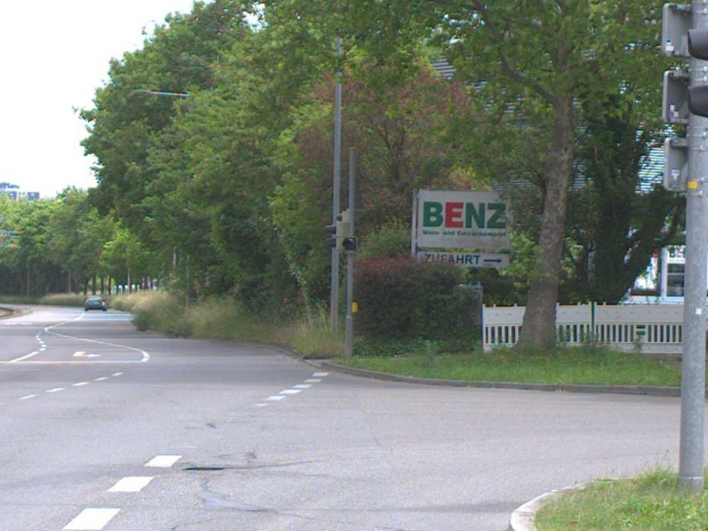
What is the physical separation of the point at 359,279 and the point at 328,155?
3.74 m

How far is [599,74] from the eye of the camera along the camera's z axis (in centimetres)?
4975

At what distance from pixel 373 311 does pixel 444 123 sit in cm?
899

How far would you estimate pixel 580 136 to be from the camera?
51.7m

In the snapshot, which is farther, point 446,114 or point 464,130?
point 446,114

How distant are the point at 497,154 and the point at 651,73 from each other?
7203 mm

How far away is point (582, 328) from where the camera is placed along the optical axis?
168 feet

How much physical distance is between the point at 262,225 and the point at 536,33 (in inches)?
1152

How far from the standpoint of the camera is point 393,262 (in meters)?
58.5

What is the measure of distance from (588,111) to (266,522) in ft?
111

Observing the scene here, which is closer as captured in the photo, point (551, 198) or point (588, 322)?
point (588, 322)

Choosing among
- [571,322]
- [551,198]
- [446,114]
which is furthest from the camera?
[446,114]

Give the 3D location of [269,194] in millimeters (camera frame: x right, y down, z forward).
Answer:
(-2314, -1925, 75867)

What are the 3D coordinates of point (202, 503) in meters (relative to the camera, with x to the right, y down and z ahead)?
(-1.09, 1.70, 19.80)

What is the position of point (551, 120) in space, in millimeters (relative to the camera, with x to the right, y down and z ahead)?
(4165, -3037, 58461)

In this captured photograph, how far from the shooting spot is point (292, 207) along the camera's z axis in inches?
2716

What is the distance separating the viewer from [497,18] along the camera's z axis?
5622cm

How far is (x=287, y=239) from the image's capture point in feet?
260

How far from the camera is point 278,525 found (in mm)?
18089

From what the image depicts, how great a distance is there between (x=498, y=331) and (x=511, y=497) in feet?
124

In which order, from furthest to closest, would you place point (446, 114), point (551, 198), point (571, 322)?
1. point (446, 114)
2. point (551, 198)
3. point (571, 322)

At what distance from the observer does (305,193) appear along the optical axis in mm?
65307
